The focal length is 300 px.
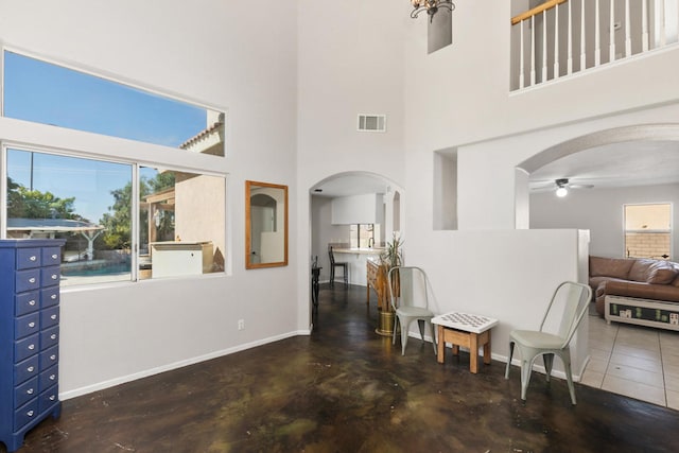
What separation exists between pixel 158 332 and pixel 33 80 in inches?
102

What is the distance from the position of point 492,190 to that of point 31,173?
475 centimetres

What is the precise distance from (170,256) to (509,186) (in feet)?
13.3

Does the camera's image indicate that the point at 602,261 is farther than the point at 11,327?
Yes

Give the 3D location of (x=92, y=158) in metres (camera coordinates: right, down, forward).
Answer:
(-2.38, -0.66, 2.94)

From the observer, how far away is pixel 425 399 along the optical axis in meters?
2.71

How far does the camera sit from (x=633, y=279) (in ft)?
18.9

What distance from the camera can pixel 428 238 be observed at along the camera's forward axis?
4254 millimetres

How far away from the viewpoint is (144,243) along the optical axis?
10.7 feet

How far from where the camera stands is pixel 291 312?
4.38m

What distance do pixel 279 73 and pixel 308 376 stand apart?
3864 mm

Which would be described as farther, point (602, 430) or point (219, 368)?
point (219, 368)

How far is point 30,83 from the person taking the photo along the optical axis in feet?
8.76

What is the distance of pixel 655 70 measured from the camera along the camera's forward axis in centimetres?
269

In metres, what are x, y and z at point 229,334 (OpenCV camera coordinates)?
(-1.35, 1.33, 3.75)

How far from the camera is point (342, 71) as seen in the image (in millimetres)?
4457

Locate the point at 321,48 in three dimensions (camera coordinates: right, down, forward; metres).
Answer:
(-0.26, -2.60, 4.44)

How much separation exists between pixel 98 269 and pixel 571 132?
198 inches

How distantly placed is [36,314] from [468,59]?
200 inches

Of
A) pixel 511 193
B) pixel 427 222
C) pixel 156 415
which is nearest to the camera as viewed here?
pixel 156 415

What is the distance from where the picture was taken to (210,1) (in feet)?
11.8

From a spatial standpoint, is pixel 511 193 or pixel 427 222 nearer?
pixel 511 193

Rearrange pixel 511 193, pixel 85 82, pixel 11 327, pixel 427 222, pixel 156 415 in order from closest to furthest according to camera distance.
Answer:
pixel 11 327 → pixel 156 415 → pixel 85 82 → pixel 511 193 → pixel 427 222
